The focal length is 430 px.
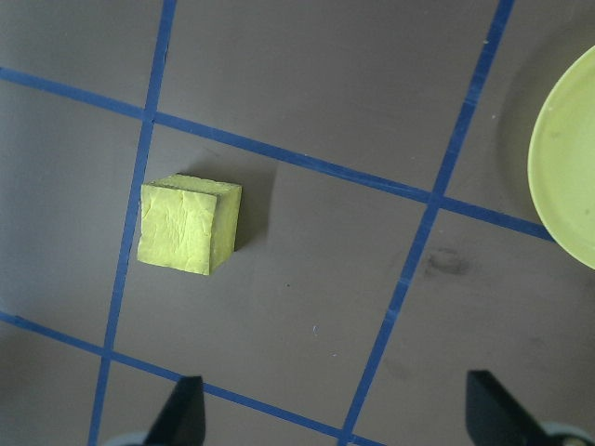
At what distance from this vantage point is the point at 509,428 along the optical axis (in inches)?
4.51

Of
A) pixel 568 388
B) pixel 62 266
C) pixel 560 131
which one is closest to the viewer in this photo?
pixel 560 131

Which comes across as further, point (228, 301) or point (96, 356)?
point (96, 356)

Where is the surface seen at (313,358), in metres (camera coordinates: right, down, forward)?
(0.011, 0.125, 0.395)

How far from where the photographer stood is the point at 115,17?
1.134 ft

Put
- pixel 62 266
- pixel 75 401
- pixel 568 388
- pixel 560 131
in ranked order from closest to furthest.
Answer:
pixel 560 131 → pixel 568 388 → pixel 62 266 → pixel 75 401

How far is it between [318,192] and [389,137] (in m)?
0.072

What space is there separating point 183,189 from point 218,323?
147mm

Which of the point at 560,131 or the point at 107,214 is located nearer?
the point at 560,131

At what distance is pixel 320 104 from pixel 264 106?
4.5 centimetres

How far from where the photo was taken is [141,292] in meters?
0.404

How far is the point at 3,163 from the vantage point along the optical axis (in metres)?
0.392

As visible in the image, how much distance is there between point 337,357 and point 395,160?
0.184 m

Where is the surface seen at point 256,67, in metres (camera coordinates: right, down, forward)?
(-0.036, -0.123, 0.340)

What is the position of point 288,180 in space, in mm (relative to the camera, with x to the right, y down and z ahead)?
(-10, -35, 358)

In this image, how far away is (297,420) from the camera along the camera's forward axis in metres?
0.414

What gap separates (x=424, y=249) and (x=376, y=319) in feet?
0.247

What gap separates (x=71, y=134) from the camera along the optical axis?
37.6 centimetres

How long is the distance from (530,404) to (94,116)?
0.454 metres

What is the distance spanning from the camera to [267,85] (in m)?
0.342

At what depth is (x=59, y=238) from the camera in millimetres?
403

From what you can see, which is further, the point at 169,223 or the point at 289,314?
the point at 289,314

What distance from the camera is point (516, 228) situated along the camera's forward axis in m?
0.341
